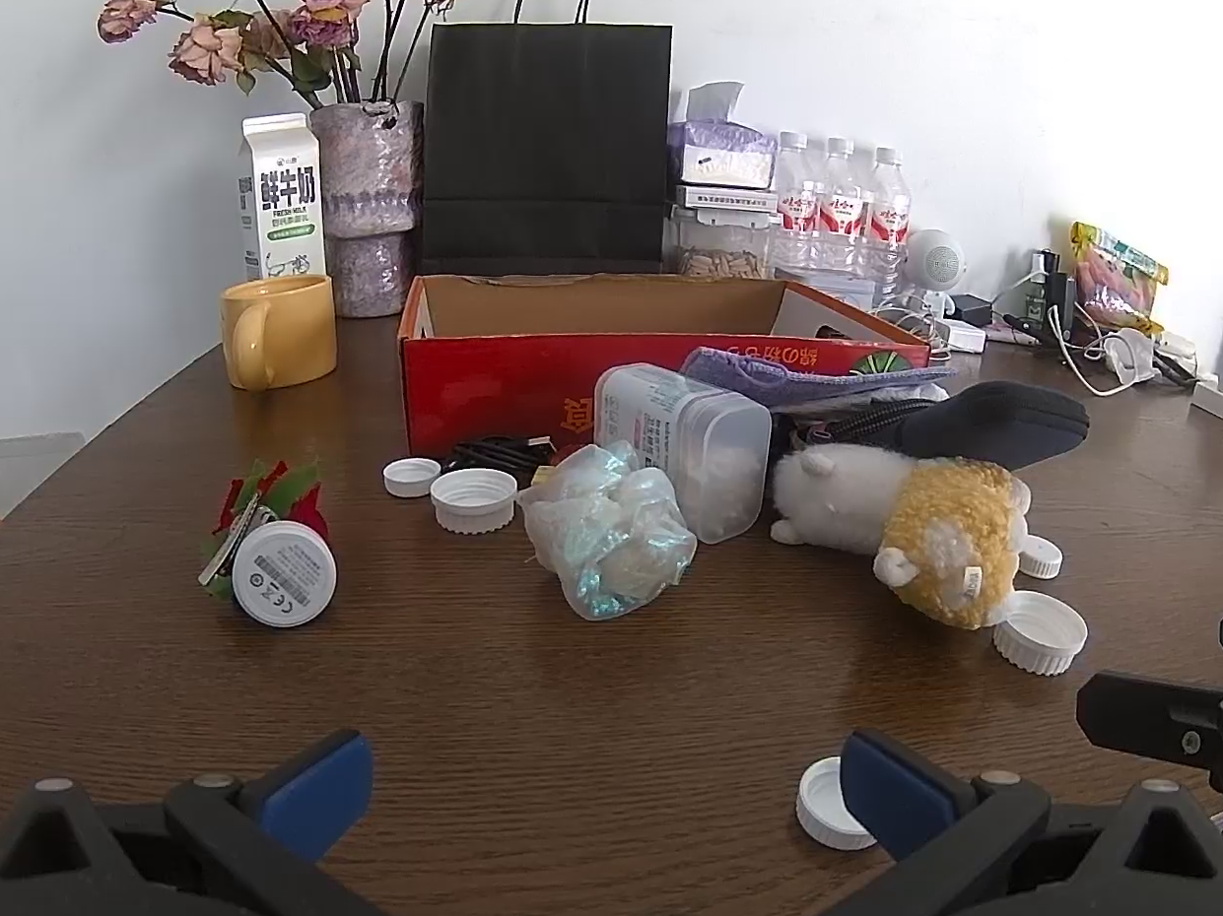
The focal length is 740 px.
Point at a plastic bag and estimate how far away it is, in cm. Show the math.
Pixel: (603, 525)
Endpoints: (561, 463), (658, 593)
Size in pixels = √((658 - 561)² + (593 - 463)²) = 162 px
True size ≈ 6.1 cm
Depth = focal length × true size / size in pixels = 740 × 6.1 / 162 = 27.9 cm
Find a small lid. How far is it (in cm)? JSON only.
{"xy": [822, 815], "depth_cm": 19.0}
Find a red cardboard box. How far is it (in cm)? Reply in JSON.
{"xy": [500, 357], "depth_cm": 37.9}
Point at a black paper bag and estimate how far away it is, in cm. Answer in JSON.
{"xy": [543, 120], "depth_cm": 65.7}
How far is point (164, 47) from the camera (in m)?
0.63
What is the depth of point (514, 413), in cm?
39.9
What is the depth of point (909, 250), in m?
0.81
